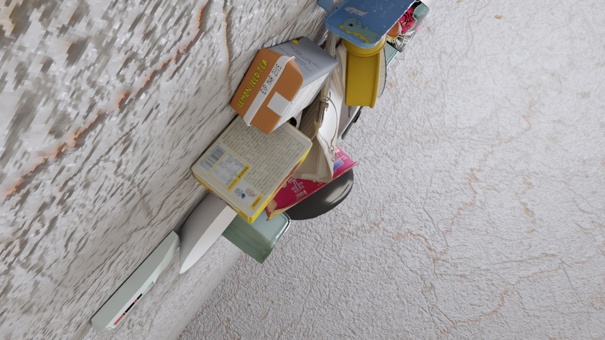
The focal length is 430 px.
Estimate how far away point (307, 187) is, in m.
0.671
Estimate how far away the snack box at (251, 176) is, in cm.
47.6
